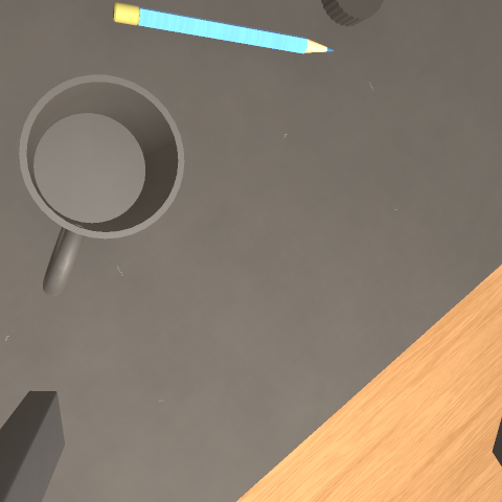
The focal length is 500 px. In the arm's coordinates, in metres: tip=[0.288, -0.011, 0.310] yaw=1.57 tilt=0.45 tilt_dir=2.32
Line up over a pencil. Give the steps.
Pencil: pixel (213, 29)
Where the gripper would land: (118, 263)
Offset right in the picture ≈ 0.060 m
Offset up in the picture ≈ 0.147 m
Picture right, in the arm's axes = (cos(yaw), sin(yaw)) = (cos(1.57), sin(1.57)) = (0.001, 1.000)
Picture up, in the arm's axes = (-sin(yaw), cos(yaw)) = (-1.000, 0.001)
Move = offset right * picture right + offset up * picture up = 0.060 * (0.001, 1.000) + 0.147 * (-1.000, 0.001) = (-0.147, 0.060) m
Goal = tip + move = (0.288, -0.011) + (-0.147, 0.060) = (0.141, 0.049) m
Distance to move = sqrt((-0.147)^2 + 0.060^2) = 0.159 m
Lined up before the move (within 0.02 m)? 0.159 >= 0.02, so no
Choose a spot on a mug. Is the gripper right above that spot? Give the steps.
Mug: pixel (98, 163)
Where the gripper would land: (118, 263)
Offset right in the picture ≈ -0.012 m
Offset up in the picture ≈ 0.062 m
Picture right, in the arm's axes = (cos(yaw), sin(yaw)) = (cos(1.57), sin(1.57)) = (0.001, 1.000)
Picture up, in the arm's axes = (-sin(yaw), cos(yaw)) = (-1.000, 0.001)
Move = offset right * picture right + offset up * picture up = -0.012 * (0.001, 1.000) + 0.062 * (-1.000, 0.001) = (-0.062, -0.012) m
Goal = tip + move = (0.288, -0.011) + (-0.062, -0.012) = (0.226, -0.023) m
Distance to move = sqrt((-0.062)^2 + (-0.012)^2) = 0.063 m
Lined up (within 0.02 m)? 0.063 >= 0.02, so no
